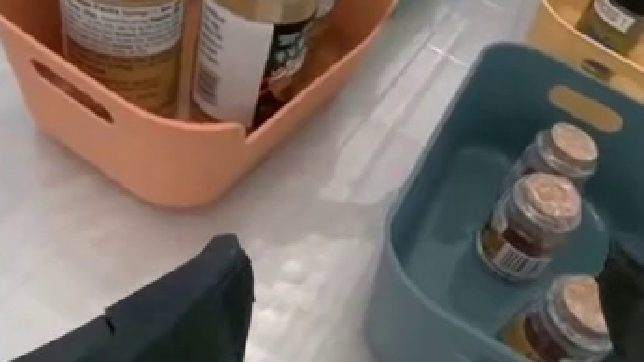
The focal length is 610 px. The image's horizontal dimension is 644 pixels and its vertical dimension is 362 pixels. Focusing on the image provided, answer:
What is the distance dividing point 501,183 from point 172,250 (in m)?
0.205

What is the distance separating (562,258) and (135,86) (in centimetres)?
25.7

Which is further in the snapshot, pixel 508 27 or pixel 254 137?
pixel 508 27

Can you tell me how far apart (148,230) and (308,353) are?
3.89 inches

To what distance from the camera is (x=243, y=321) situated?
0.099 meters

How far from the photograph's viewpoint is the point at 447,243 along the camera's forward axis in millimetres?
337

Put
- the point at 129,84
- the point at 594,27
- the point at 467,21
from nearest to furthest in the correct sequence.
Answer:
1. the point at 129,84
2. the point at 594,27
3. the point at 467,21

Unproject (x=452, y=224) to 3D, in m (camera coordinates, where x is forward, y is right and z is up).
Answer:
(0.348, 0.077, -0.025)

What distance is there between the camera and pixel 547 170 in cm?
32.6

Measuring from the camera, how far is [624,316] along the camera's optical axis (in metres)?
0.094

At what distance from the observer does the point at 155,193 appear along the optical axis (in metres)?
0.299

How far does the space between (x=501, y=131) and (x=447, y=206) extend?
0.223ft

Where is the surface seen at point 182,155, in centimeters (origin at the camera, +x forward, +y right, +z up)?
(26.5, -5.9, 1.1)

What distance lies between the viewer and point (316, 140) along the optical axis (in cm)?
36.8

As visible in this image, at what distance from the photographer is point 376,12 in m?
0.375

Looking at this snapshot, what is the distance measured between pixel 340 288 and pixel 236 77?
4.69 inches

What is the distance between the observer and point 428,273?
32.0cm

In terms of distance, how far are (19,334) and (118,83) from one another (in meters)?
0.123

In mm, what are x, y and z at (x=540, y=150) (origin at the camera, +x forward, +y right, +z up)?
(329, 122, 17)

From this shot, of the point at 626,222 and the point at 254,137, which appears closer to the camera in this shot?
the point at 254,137

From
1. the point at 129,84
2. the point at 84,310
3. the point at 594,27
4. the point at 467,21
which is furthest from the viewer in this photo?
the point at 467,21

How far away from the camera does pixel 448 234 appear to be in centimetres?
34.3

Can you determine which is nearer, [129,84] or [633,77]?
[129,84]
